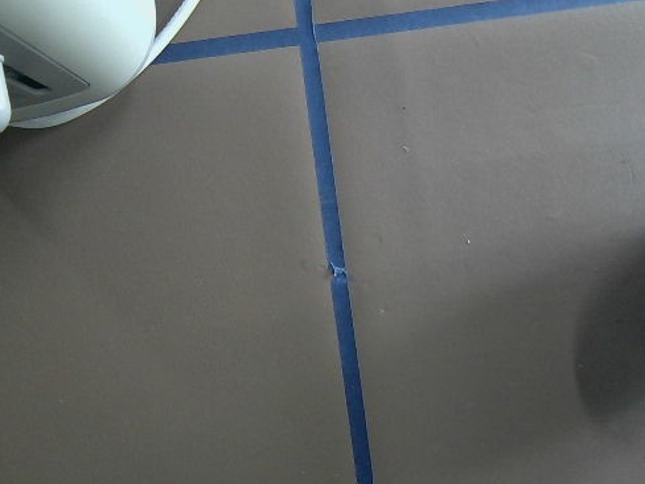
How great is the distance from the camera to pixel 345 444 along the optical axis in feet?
1.167

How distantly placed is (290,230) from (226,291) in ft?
0.166

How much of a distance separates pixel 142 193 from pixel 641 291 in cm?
29.2

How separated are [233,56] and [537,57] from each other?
169 mm

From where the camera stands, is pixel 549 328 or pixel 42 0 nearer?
pixel 42 0

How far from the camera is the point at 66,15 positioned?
0.232 metres

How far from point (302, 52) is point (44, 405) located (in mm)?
251

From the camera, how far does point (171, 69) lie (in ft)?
1.139

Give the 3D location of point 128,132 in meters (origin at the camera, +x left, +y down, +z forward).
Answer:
(0.109, -0.061, 0.349)

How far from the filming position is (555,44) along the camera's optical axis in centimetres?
34.8

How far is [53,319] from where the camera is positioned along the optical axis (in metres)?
0.352

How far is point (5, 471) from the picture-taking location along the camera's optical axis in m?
0.354

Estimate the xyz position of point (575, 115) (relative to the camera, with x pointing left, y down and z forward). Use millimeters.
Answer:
(-142, -71, 349)

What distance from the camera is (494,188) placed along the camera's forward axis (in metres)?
0.351

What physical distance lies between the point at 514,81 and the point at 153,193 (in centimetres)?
21.2

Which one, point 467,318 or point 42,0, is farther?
point 467,318

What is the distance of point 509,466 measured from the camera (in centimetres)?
35.7

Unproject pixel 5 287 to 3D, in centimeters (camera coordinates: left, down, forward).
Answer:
(18.1, 2.6, 35.1)

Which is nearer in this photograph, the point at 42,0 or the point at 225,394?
the point at 42,0

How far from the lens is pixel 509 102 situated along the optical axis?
0.349 meters

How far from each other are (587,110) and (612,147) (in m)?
0.025
